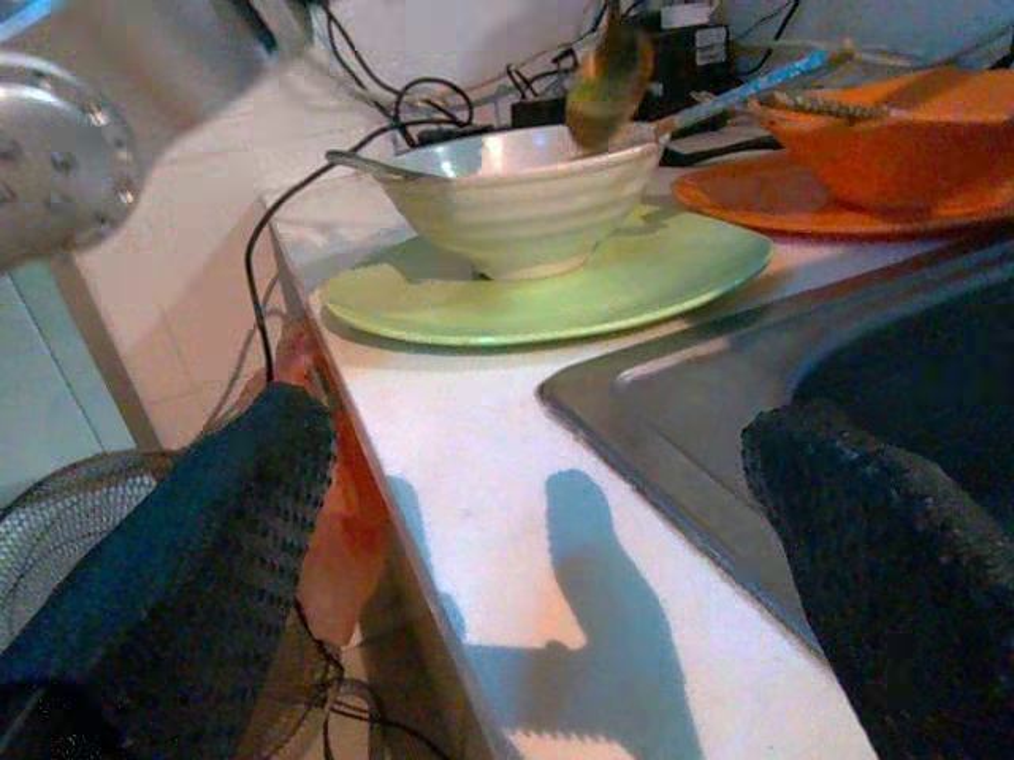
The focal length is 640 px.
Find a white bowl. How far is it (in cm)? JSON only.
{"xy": [529, 205], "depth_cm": 28.5}
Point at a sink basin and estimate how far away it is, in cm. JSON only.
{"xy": [688, 404], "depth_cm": 22.4}
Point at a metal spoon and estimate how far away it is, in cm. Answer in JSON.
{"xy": [604, 98], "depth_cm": 29.7}
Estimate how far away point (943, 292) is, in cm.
28.6
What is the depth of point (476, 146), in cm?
38.7
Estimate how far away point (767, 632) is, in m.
0.135
